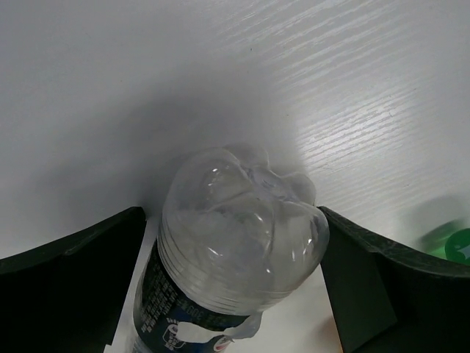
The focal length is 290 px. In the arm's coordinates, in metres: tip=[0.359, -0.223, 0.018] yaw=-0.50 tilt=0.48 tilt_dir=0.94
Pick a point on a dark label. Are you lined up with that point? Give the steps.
Dark label: pixel (162, 305)
Where the gripper would land: (225, 211)
Offset right in the picture ≈ -0.028 m
Offset up in the picture ≈ -0.016 m
Picture right, in the arm's axes = (cos(yaw), sin(yaw)) = (cos(-0.50), sin(-0.50)) = (0.878, -0.479)
Picture up, in the arm's axes = (-sin(yaw), cos(yaw)) = (0.479, 0.878)
Move = offset right × picture right + offset up × picture up = -0.028 × (0.878, -0.479) + (-0.016) × (0.479, 0.878) = (-0.032, -0.001) m
New position = tip + move = (0.359, -0.223) + (-0.032, -0.001) = (0.327, -0.224) m
Distance to move = √((-0.032)² + (-0.001)²) = 0.032 m
Lined up (within 0.02 m)? 0.032 ≥ 0.02, so no
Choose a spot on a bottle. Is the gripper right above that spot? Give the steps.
Bottle: pixel (244, 233)
Where the gripper would land: (225, 211)
Offset right in the picture ≈ 0.005 m
Offset up in the picture ≈ 0.015 m (as if seen from straight overhead; perspective puts the point's pixel below the landing spot)
Picture right, in the arm's axes = (cos(yaw), sin(yaw)) = (cos(-0.50), sin(-0.50)) = (0.878, -0.479)
Picture up, in the arm's axes = (-sin(yaw), cos(yaw)) = (0.479, 0.878)
Move = offset right × picture right + offset up × picture up = 0.005 × (0.878, -0.479) + 0.015 × (0.479, 0.878) = (0.012, 0.011) m
New position = tip + move = (0.359, -0.223) + (0.012, 0.011) = (0.371, -0.212) m
Distance to move = √(0.012² + 0.011²) = 0.016 m
Lined up (within 0.02 m)? 0.016 < 0.02, so yes
